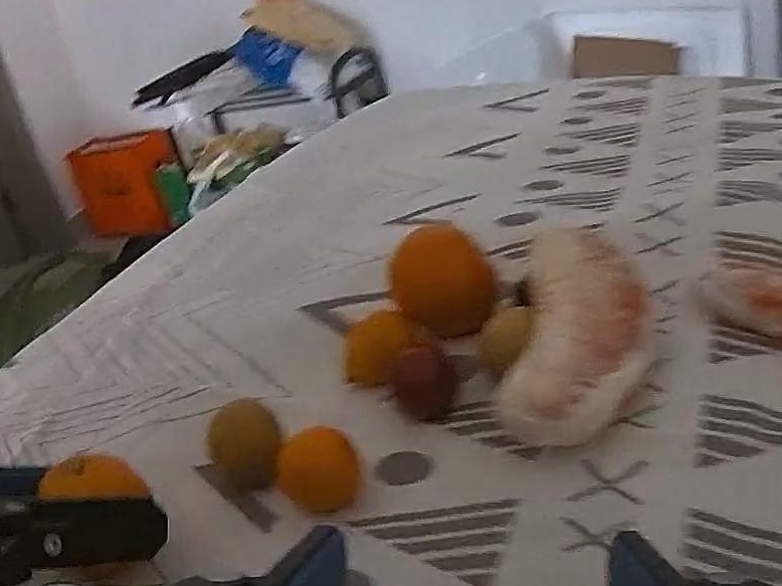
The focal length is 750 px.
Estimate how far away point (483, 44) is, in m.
1.551
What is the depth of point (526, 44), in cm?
151.9
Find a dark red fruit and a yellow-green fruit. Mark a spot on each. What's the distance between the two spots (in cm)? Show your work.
Dark red fruit: at (423, 381), depth ≈ 23.4 cm
Yellow-green fruit: at (244, 441), depth ≈ 22.4 cm
Difference across the image ≈ 5.8 cm
Depth difference = 23.4 − 22.4 = 1.0 cm
Straight-line distance = √(difference across the image² + depth difference²) = √(5.8² + 1.0²) = 5.9 cm
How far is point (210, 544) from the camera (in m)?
0.213
